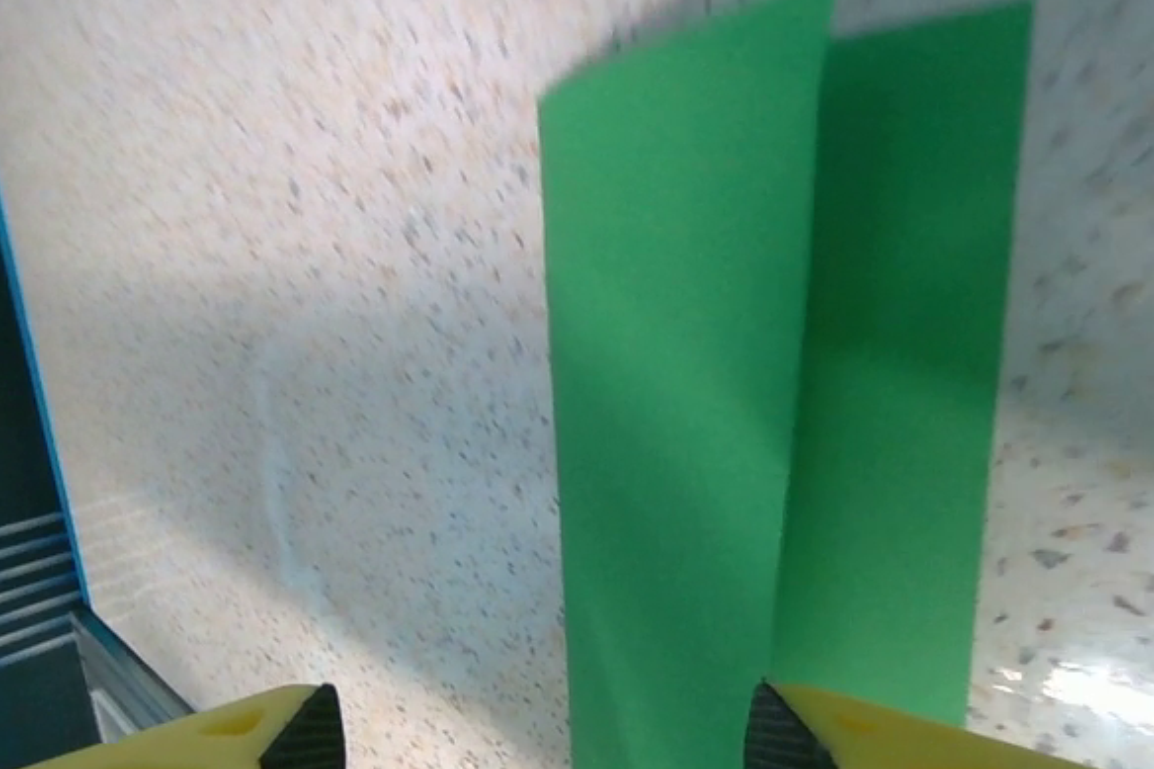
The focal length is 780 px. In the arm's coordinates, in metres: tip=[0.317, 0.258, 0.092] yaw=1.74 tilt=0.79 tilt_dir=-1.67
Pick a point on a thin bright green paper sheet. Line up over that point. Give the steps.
Thin bright green paper sheet: at (777, 200)
Where the gripper would land: (835, 531)
Offset right in the image ≈ -0.011 m
Offset up in the image ≈ 0.061 m
Image right, in the arm's axes = (cos(yaw), sin(yaw)) = (cos(1.74), sin(1.74)) = (-0.168, 0.986)
Image up, in the arm's axes = (-sin(yaw), cos(yaw)) = (-0.986, -0.168)
Move = offset right · image right + offset up · image up = -0.011 · (-0.168, 0.986) + 0.061 · (-0.986, -0.168) = (-0.058, -0.021) m
Goal = tip + move = (0.317, 0.258) + (-0.058, -0.021) = (0.259, 0.237) m
Length of the move = √((-0.058)² + (-0.021)²) = 0.062 m
Lined up already (within 0.02 m)? 0.062 ≥ 0.02, so no
